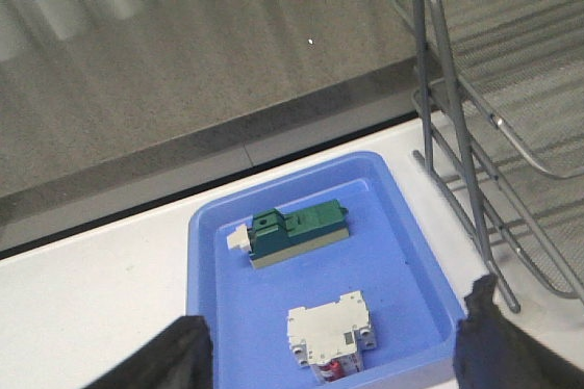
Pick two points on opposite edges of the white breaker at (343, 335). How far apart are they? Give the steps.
Real size ≈ 7.5 cm
Endpoints: (292, 350), (372, 328)
Size in the image = √((372 - 292)² + (350 - 328)²) = 83 px
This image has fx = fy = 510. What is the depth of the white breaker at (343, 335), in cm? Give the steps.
Distance from the camera = focal length × real size / size in the image = 510 × 7.5 / 83 = 46.1 cm
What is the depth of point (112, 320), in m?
0.608
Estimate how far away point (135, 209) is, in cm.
75.9
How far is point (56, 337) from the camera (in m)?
0.611
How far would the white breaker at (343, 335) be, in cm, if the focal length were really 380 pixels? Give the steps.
Distance from the camera = focal length × real size / size in the image = 380 × 7.5 / 83 = 34.3 cm
